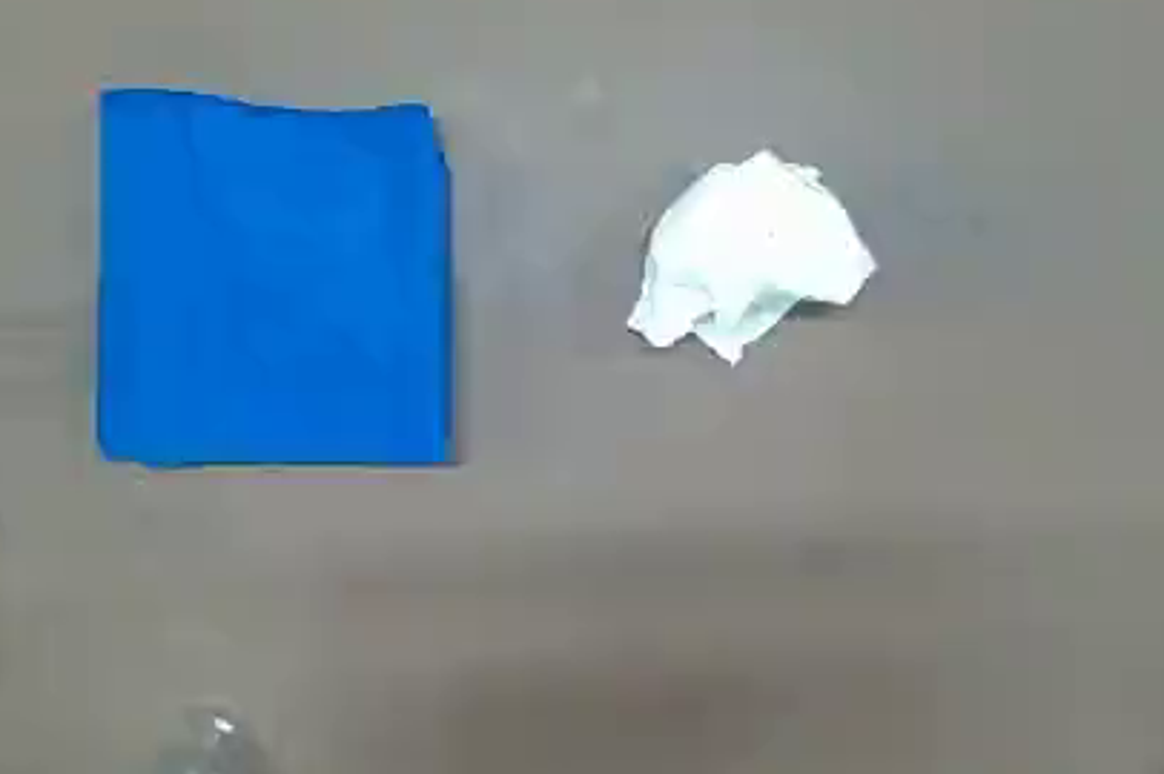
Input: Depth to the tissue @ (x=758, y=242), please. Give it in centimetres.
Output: Roughly 55.2 cm
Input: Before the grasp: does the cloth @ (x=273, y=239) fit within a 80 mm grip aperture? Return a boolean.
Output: False
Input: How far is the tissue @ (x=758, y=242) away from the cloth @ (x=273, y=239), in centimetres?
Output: Roughly 24.5 cm
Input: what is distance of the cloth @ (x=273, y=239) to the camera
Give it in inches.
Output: Roughly 22.2 in
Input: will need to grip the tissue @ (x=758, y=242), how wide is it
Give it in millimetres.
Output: Roughly 84 mm
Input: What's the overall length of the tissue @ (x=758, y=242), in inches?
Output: Roughly 4.8 in
